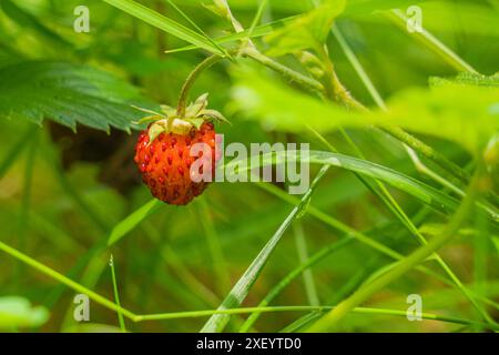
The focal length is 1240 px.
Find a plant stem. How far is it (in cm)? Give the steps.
Location: (285, 71)
Edge pixels: (244, 49), (324, 90)
Span in pixels = √((324 − 244)² + (90 − 49)²) = 90 px
Actual span ≈ 1.4 cm
Depth = focal length × actual span ÷ span in pixels = 1240 × 1.4 ÷ 90 = 19.3 cm
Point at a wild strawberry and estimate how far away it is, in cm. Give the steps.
Location: (176, 152)
Edge pixels: (163, 201), (202, 95)
Span in pixels = √((202 − 163)² + (201 − 95)²) = 113 px
Actual span ≈ 1.8 cm
Depth = focal length × actual span ÷ span in pixels = 1240 × 1.8 ÷ 113 = 19.8 cm
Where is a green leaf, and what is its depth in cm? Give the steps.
Location: (256, 266)
Edge pixels: (210, 331), (327, 166)
Span in pixels = √((327 − 210)² + (331 − 166)²) = 202 px
Actual span ≈ 3.1 cm
Depth = focal length × actual span ÷ span in pixels = 1240 × 3.1 ÷ 202 = 19.0 cm
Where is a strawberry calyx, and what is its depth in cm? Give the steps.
Location: (177, 120)
Edge pixels: (135, 123), (221, 113)
Span in pixels = √((221 − 135)² + (123 − 113)²) = 87 px
Actual span ≈ 1.4 cm
Depth = focal length × actual span ÷ span in pixels = 1240 × 1.4 ÷ 87 = 20.0 cm
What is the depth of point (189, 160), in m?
0.20
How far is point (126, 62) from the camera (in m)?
0.25
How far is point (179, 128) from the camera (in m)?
0.20
